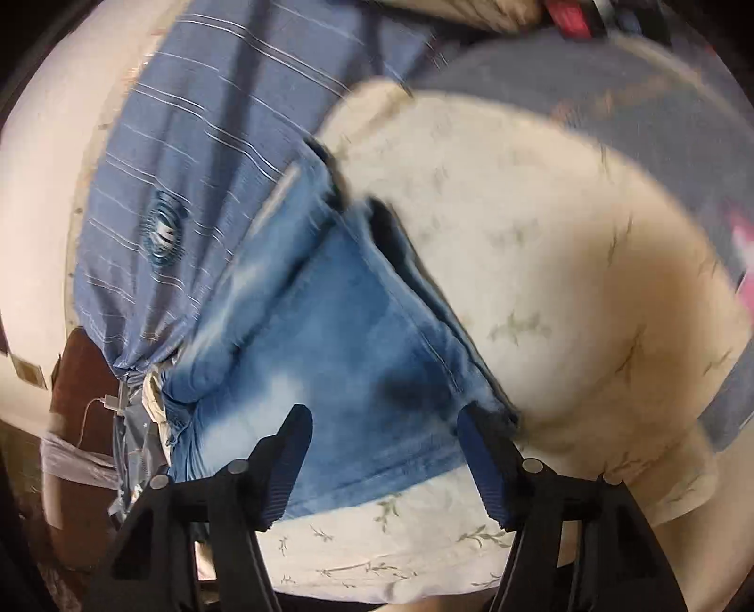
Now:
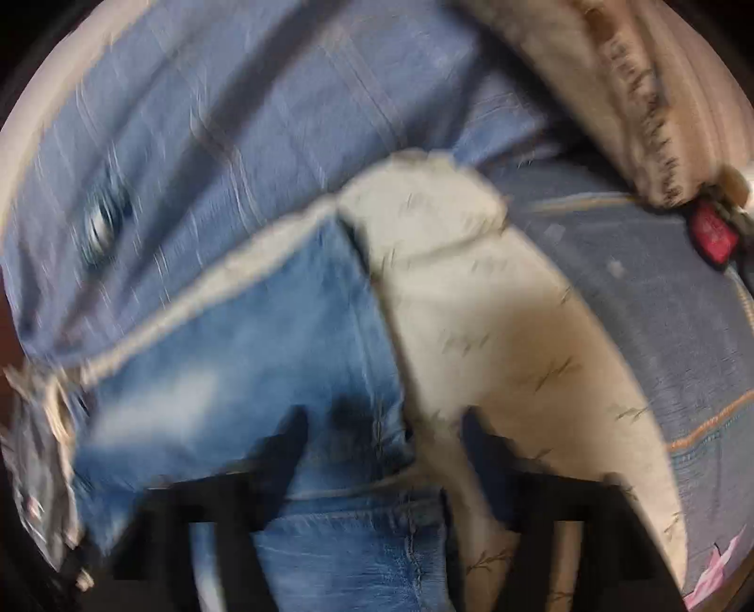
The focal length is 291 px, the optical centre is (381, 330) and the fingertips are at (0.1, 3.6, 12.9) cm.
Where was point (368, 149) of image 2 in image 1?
[326, 100]
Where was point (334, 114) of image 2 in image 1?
[297, 92]
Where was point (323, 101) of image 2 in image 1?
[286, 88]
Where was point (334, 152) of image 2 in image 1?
[306, 114]
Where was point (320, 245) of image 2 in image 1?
[314, 169]
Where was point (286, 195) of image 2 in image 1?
[288, 150]
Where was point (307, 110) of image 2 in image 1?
[279, 100]
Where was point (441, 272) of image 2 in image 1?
[382, 135]
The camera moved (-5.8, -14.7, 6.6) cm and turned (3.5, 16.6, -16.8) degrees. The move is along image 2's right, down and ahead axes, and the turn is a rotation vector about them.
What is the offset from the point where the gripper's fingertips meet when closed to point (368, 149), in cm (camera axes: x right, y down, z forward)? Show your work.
Match in image 1: (326, 100)
Lens distortion: too large to triangulate
Estimated depth: about 23.0 cm
Right of the camera: about -1.3 cm
Down from the camera: about -16.6 cm
From the fingertips = (right, down, depth) - fingertips = (-1.3, -16.6, 23.0) - (0.1, 3.6, 12.9) = (-1.4, -20.2, 10.1) cm
Between the fingers? no
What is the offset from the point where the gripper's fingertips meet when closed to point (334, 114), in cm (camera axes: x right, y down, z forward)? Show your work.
Match in image 1: (297, 92)
Lens distortion: too large to triangulate
Estimated depth: about 21.3 cm
Right of the camera: about -4.4 cm
Down from the camera: about -20.1 cm
From the fingertips = (right, down, depth) - fingertips = (-4.4, -20.1, 21.3) - (0.1, 3.6, 12.9) = (-4.5, -23.7, 8.4) cm
Between the fingers? no
